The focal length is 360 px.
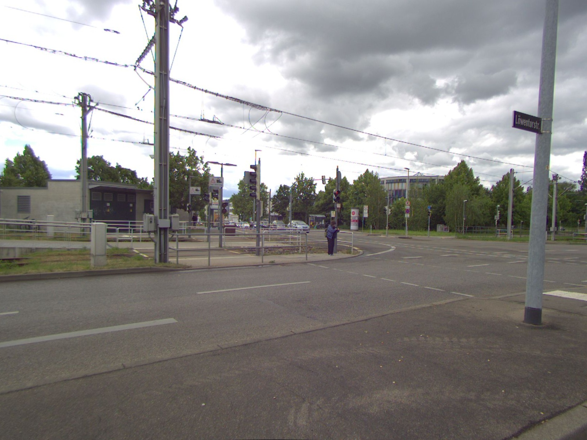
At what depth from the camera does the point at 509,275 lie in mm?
10389

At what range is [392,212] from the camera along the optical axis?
2779 inches

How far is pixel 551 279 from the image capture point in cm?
1005

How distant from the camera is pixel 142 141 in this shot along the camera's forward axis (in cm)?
2096

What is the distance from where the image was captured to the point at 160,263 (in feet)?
33.5

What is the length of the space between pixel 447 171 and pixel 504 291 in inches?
2618

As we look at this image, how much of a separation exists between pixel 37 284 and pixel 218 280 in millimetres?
3791

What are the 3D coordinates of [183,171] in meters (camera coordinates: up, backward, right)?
(4.03, -30.93, -9.51)

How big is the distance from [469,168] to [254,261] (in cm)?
6547

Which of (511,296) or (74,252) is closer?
(511,296)

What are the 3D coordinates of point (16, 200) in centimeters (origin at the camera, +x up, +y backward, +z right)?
(146, -2741, -2180)

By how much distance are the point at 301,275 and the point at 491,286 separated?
451cm

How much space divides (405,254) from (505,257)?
4208 mm

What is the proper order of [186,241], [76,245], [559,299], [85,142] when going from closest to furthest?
[559,299] → [76,245] → [186,241] → [85,142]

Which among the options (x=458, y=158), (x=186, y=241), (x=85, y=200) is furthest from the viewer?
(x=458, y=158)

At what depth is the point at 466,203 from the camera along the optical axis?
57.3 meters

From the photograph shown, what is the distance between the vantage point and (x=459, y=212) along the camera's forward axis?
55938mm

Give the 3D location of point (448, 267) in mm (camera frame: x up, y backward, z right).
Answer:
(-1491, -12058, 5042)

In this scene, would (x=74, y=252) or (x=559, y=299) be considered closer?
(x=559, y=299)

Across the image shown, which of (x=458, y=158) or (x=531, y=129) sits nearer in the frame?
(x=531, y=129)

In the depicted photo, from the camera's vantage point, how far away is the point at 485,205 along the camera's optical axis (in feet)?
234

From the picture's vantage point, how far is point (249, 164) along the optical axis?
14781 millimetres

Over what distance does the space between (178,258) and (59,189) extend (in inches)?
785
